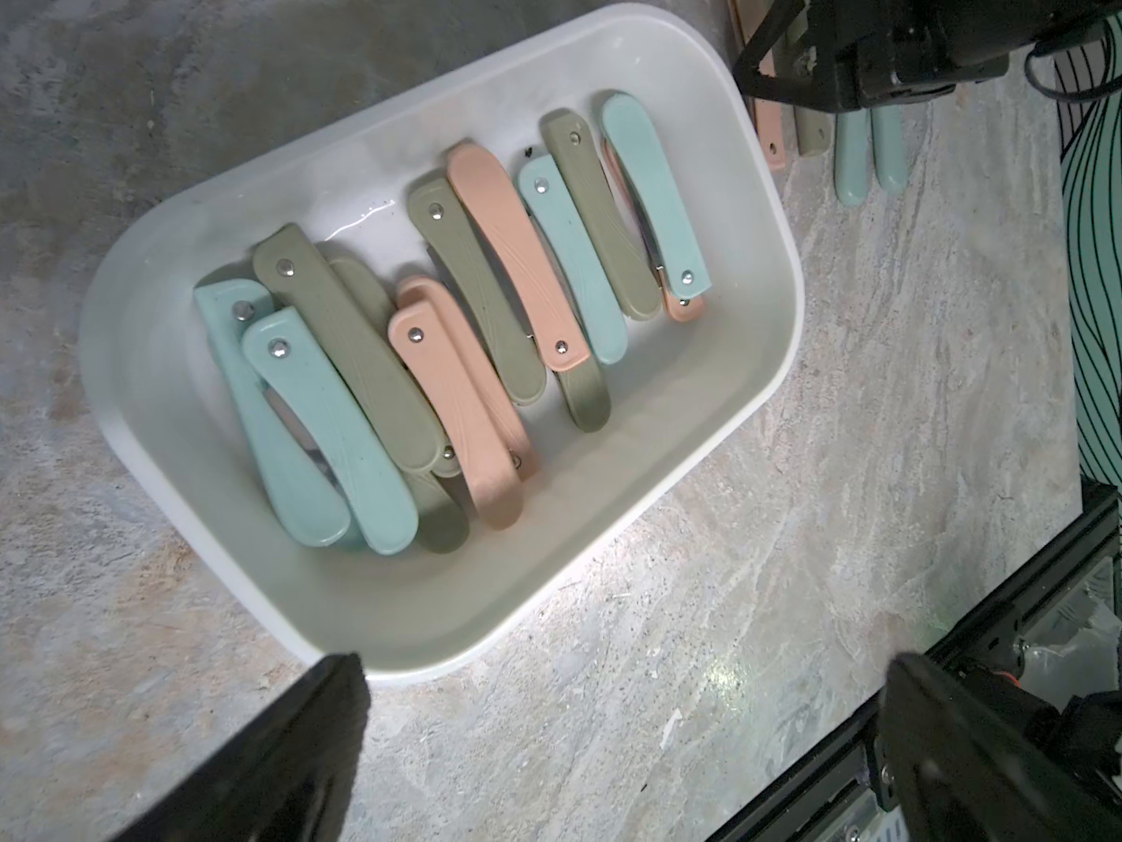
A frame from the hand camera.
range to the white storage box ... 21 cm
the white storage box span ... 25 cm
